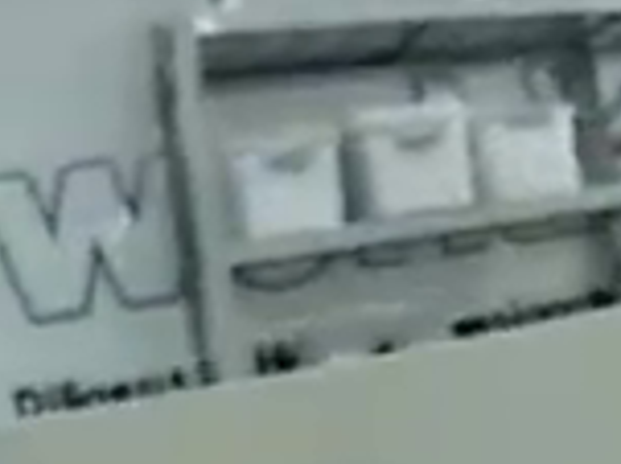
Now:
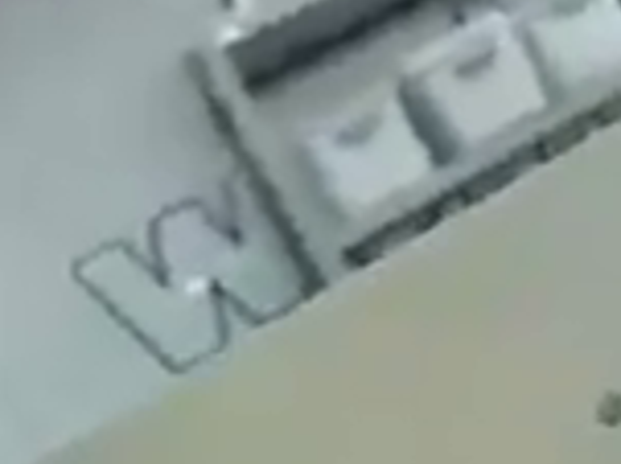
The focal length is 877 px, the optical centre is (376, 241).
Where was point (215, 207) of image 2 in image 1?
[126, 176]
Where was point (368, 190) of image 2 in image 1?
[278, 219]
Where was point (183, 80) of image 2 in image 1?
[142, 48]
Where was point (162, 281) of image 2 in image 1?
[51, 227]
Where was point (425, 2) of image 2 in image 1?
[393, 65]
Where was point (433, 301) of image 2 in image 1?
[498, 381]
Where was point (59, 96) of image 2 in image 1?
[23, 17]
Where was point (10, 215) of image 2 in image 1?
out of view
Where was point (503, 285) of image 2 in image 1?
[548, 386]
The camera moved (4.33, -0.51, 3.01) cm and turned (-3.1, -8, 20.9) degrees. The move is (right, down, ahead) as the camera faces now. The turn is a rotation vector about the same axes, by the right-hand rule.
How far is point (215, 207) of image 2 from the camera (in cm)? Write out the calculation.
Same point in image 1: (126, 176)
Lens distortion: too large to triangulate
Depth by eye ≈ 255.0 cm
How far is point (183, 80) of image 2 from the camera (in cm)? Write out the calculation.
Same point in image 1: (142, 48)
Lens distortion: too large to triangulate
Depth by eye ≈ 258.0 cm
